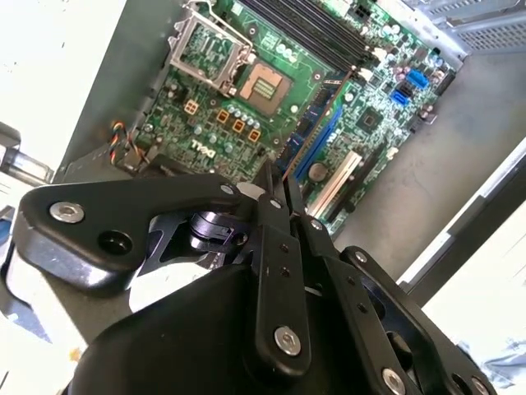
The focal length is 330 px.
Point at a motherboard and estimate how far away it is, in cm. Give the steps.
Position in the image: (360, 74)
Opposite edges: (170, 42), (405, 139)
Apparent size = √((405 - 170)² + (139 - 42)²) = 254 px
Actual size ≈ 25.4 cm
Depth = focal length × actual size / apparent size = 330 × 25.4 / 254 = 33.0 cm
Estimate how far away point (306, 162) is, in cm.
34.3
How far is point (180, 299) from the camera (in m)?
0.068
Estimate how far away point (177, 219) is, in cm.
9.4
